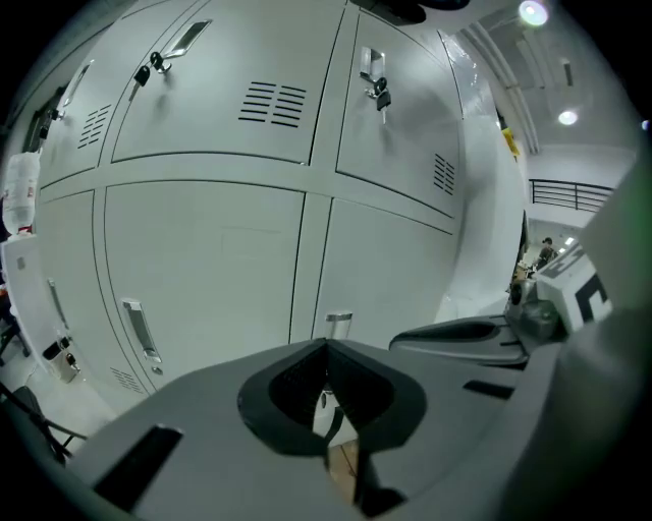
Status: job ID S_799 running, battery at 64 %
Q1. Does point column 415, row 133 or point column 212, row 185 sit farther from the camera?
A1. Point column 415, row 133.

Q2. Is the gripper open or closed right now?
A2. It looks partly open.

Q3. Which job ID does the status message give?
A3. S_799

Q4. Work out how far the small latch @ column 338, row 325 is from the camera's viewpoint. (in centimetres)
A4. 21.9 cm.

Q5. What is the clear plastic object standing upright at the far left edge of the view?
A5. It is a large water bottle on a dispenser.

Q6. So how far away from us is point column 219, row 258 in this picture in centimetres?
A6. 14.7 cm.

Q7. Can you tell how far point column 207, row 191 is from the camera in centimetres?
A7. 12.8 cm.

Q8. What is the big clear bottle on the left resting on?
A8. The bottle is resting on top of a white water dispenser.

